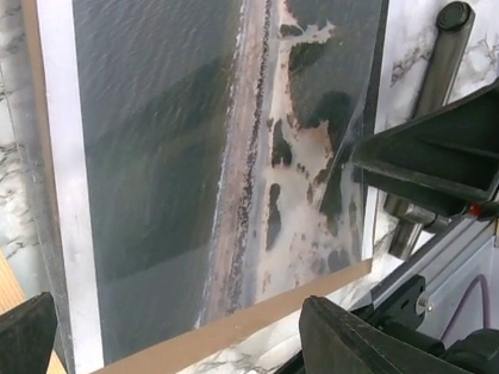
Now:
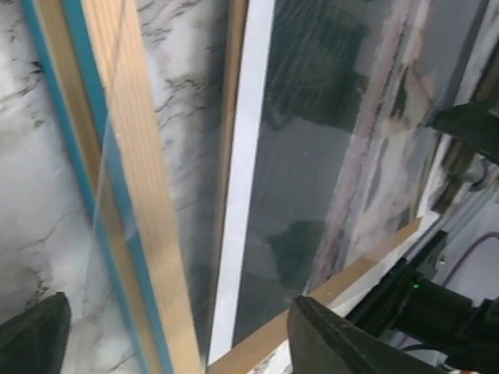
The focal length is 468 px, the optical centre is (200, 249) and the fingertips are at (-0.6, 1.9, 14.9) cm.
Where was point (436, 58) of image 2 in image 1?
[322, 112]
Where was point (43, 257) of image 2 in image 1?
out of view
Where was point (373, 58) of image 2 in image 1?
[225, 118]
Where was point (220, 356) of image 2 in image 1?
[91, 372]
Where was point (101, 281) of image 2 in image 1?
out of view
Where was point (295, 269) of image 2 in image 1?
[178, 298]
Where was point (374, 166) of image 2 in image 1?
[266, 208]
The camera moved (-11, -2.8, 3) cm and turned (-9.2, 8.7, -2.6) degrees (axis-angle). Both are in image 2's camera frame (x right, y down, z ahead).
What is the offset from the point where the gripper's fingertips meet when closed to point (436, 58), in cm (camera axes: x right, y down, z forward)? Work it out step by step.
In image 1: (322, 112)
Lens distortion: small
With the camera's turn undone = (322, 112) rotated by (9.2, -8.7, 2.6) degrees = (261, 35)
Disparity in x = 261 - 436 = -175 px
Pixels from centre = 261 - 200 = 61 px
Depth = (focal length × move right - pixels from centre × move ahead) / disparity = (468 × (-11) - 61 × 3) / (-175) = (-5148 - 183) / (-175) = -5331 / (-175) = 30.5 cm
Right of the camera ≈ 15.6 cm
Down from the camera ≈ -12.6 cm
From the fingertips = (right, down, depth) - fingertips = (15.6, -12.6, 30.5) - (-0.6, 1.9, 14.9) = (16.2, -14.5, 15.6) cm
If I closed now, would that point be between the fingertips? no
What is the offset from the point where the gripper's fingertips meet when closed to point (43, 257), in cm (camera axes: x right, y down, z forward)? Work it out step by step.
In image 1: out of view, so can't triangulate
Estimated depth ≈ 14.9 cm
Right of the camera = (x - centre x) × depth / focal length = (43 - 200) × 14.9 / 468 = -5.0 cm
Down from the camera = (y - centre y) × depth / focal length = (257 - 249) × 14.9 / 468 = 0.3 cm
From the fingertips = (right, down, depth) - fingertips = (-5.0, 0.3, 14.9) - (-0.6, 1.9, 14.9) = (-4.4, -1.6, 0.0) cm
If I closed now, would that point be between the fingertips? maybe
